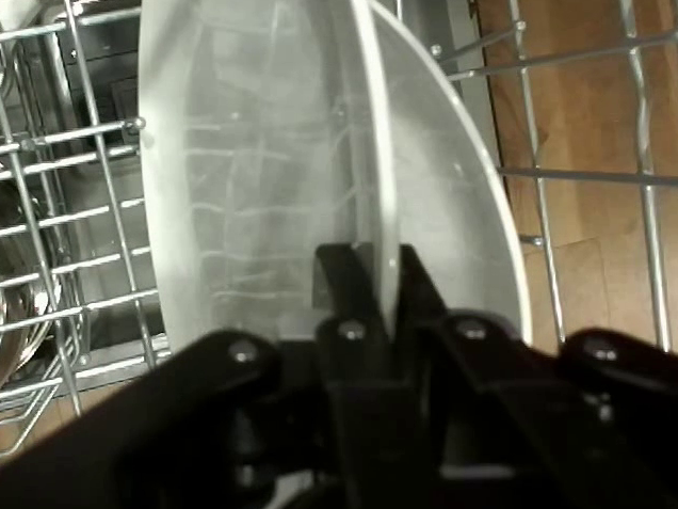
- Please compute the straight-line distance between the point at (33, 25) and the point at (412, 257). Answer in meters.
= 0.301
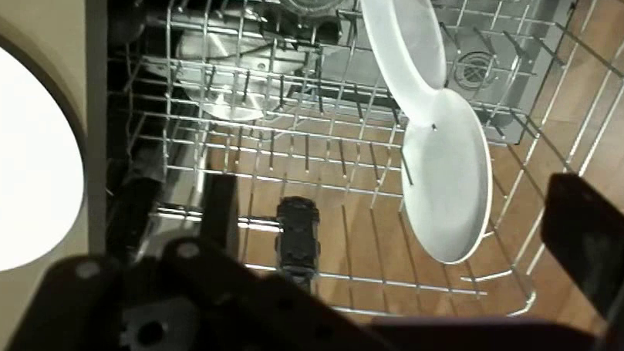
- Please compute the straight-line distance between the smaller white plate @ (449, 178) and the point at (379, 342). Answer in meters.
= 0.582
